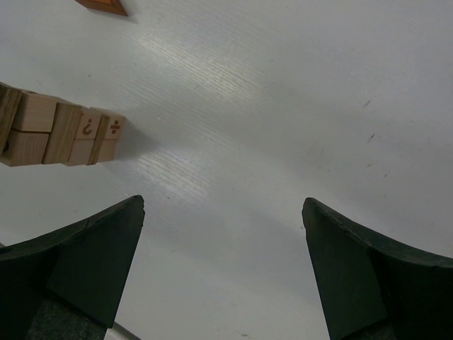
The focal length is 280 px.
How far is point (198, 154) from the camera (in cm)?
33.1
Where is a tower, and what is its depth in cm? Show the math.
Pixel: (60, 132)
Edges: (47, 163), (63, 100)
Span in the image = sqrt((63 - 47)**2 + (163 - 100)**2) = 65 px
Physical span ~ 6.0 cm
Distance = focal length * physical span / span in the image = 280 * 6.0 / 65 = 25.8 cm
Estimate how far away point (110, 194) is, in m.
0.360
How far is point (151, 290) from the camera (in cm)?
36.1
